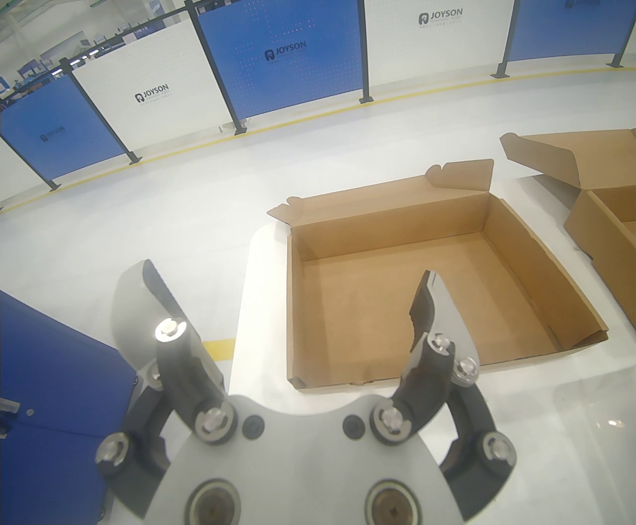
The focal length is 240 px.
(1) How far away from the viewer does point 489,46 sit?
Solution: From where the picture was taken, point 489,46 is about 223.0 centimeters away.
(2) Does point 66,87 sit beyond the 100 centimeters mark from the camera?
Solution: yes
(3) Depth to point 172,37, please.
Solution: The z-distance from the camera to point 172,37 is 214.1 centimeters.
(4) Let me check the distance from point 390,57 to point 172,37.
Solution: The distance separating point 390,57 and point 172,37 is roughly 219.8 centimeters.
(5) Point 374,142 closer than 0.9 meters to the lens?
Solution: no
